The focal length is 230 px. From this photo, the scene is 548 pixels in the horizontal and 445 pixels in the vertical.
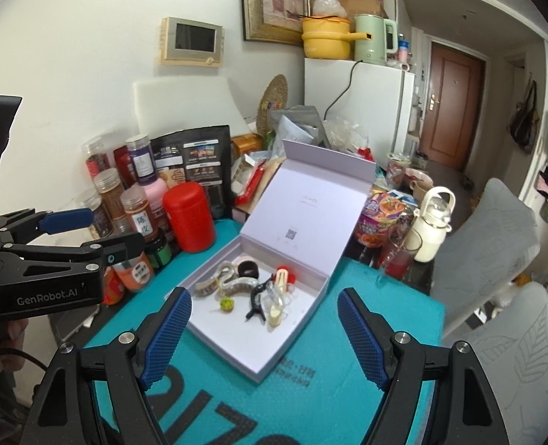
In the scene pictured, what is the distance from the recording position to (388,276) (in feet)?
1.502

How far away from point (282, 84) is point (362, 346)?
0.830 metres

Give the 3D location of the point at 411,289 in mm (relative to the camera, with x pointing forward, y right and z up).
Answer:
(425, 302, -143)

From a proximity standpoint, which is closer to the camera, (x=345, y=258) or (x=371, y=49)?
(x=345, y=258)

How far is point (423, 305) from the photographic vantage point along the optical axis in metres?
0.392

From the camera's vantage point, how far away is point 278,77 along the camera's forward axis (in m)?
0.652

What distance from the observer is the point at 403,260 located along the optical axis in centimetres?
43.0

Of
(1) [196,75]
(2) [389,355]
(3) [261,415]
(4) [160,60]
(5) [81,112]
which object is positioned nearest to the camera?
(2) [389,355]

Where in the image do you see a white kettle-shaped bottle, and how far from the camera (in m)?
(433, 226), 0.445 m

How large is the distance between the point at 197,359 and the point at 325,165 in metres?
0.478

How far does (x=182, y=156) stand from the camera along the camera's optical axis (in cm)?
52.4

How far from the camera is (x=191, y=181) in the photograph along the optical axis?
1.806 feet

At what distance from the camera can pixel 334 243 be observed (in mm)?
436

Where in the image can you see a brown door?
(454, 106)

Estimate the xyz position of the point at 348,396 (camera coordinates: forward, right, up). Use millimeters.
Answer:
(282, 124, -280)

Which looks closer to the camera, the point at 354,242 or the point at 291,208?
the point at 291,208

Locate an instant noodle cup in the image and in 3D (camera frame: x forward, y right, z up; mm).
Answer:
(379,215), at (502, 246, 17)

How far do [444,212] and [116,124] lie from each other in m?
0.825

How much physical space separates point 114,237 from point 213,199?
1.523 ft

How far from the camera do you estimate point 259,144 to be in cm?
74.5
